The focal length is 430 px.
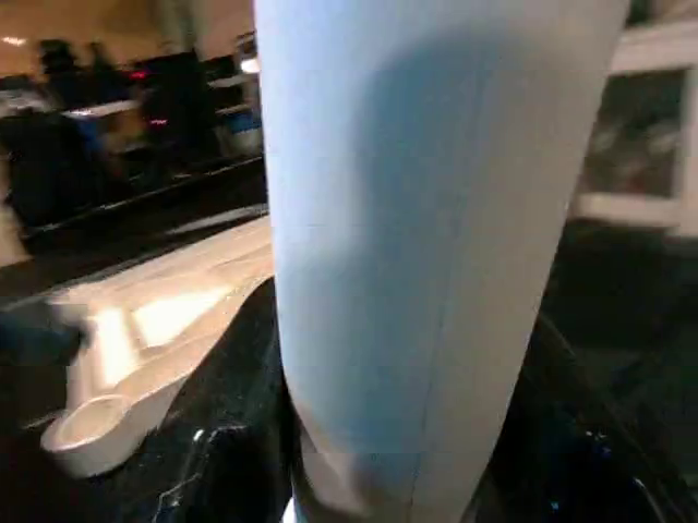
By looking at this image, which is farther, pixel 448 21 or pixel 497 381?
pixel 497 381

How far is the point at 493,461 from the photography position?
0.077 meters

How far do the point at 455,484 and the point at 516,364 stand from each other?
0.025 m

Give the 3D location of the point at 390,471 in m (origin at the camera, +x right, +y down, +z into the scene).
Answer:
(0.007, 0.033, 0.069)

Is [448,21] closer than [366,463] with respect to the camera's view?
Yes

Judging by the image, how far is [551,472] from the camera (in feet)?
0.209

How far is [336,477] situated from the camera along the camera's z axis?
7.2cm

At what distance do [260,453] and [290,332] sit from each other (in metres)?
0.018

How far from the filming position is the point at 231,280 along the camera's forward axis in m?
0.590

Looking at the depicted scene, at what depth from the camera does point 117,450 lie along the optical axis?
0.327m

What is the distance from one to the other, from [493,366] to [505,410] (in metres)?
0.014

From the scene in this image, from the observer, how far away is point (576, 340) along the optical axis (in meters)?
0.378

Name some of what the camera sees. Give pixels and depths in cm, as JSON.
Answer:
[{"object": "leg", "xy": [425, 241], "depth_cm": 5.0}]

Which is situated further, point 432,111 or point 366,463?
point 366,463

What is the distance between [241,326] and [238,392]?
1.5 centimetres

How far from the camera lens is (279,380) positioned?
0.068 meters

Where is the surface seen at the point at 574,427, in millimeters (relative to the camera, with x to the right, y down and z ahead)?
(32, 23, 60)

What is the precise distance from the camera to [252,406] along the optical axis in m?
0.062
